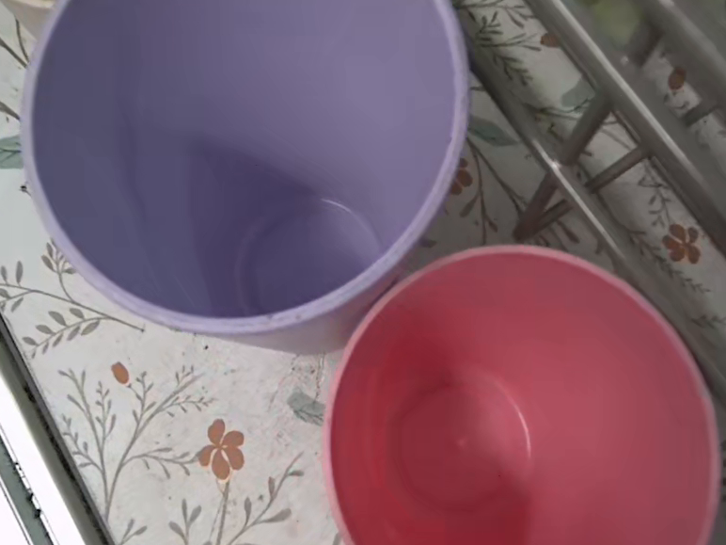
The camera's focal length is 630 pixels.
Estimate the camera's range to the point at (413, 85). A rough figure will do. Don't use digits.

six inches

What's the front-to-back distance from the point at (110, 196) to the point at (496, 399), relative to the camera? A rough figure will do. Don't use digits.

three inches

What's the depth to the lavender cup near (243, 106)? A rough figure will do. Don't use digits.

seven inches

Tell me which of the point at (674, 530) and the point at (66, 290) sits nearer to the lens.

the point at (674, 530)

